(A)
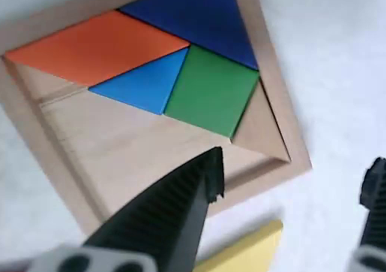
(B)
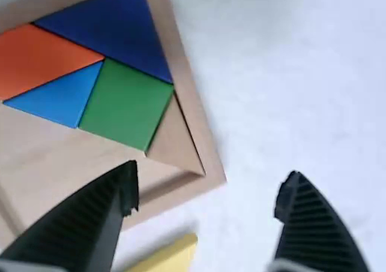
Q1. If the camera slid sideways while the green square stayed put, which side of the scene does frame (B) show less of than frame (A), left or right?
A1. left

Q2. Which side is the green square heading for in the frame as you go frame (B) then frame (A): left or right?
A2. right

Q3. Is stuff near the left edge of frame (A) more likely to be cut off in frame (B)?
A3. yes

